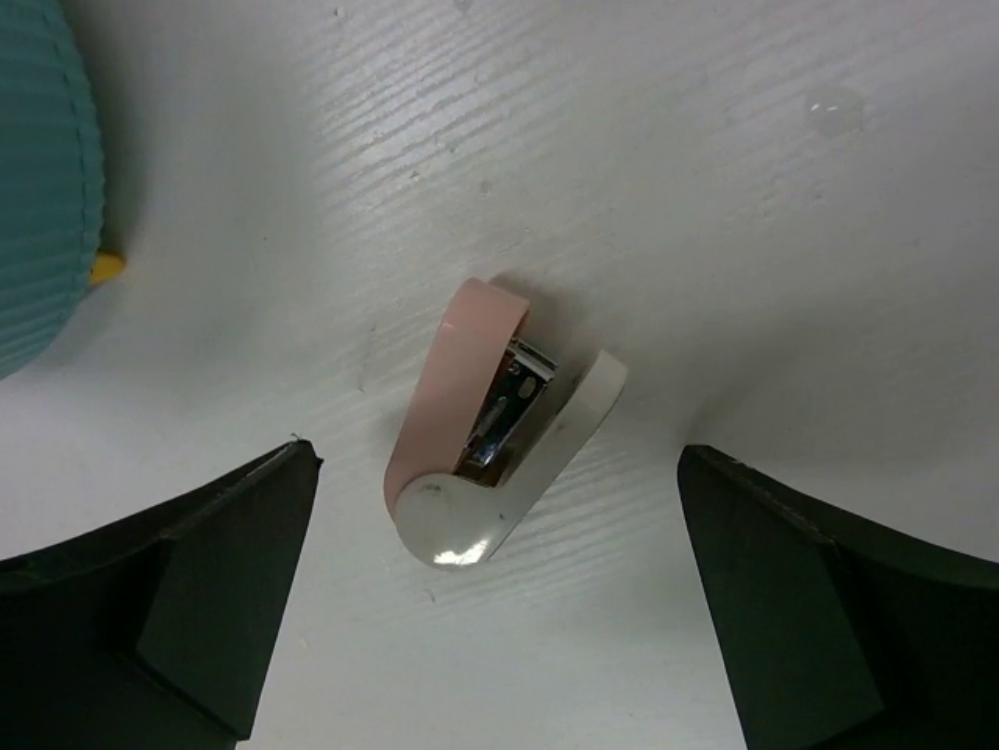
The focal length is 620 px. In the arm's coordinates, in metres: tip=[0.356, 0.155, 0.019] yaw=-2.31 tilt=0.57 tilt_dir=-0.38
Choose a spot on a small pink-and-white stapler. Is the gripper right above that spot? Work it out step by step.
Small pink-and-white stapler: pixel (492, 430)
Where the gripper would land: (494, 458)
Error right in the image ≈ 0.000 m
Error up in the image ≈ 0.008 m
Image right, in the arm's axes = (cos(yaw), sin(yaw)) = (cos(-2.31), sin(-2.31)) = (-0.674, -0.739)
Image up, in the arm's axes = (-sin(yaw), cos(yaw)) = (0.739, -0.674)
Move = error right × image right + error up × image up = 0.000 × (-0.674, -0.739) + 0.008 × (0.739, -0.674) = (0.006, -0.005) m
Target = tip + move = (0.356, 0.155) + (0.006, -0.005) = (0.362, 0.150) m
Length of the move = √(0.006² + (-0.005)²) = 0.008 m
Lined up (within 0.02 m)? 0.008 < 0.02, so yes
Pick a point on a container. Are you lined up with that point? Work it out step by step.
Container: pixel (39, 189)
Where the gripper would land: (494, 458)
Error right in the image ≈ -0.095 m
Error up in the image ≈ 0.064 m
Image right, in the arm's axes = (cos(yaw), sin(yaw)) = (cos(-2.31), sin(-2.31)) = (-0.674, -0.739)
Image up, in the arm's axes = (-sin(yaw), cos(yaw)) = (0.739, -0.674)
Move = error right × image right + error up × image up = -0.095 × (-0.674, -0.739) + 0.064 × (0.739, -0.674) = (0.111, 0.027) m
Target = tip + move = (0.356, 0.155) + (0.111, 0.027) = (0.467, 0.182) m
Length of the move = √(0.111² + 0.027²) = 0.114 m
Lined up (within 0.02 m)? 0.114 ≥ 0.02, so no
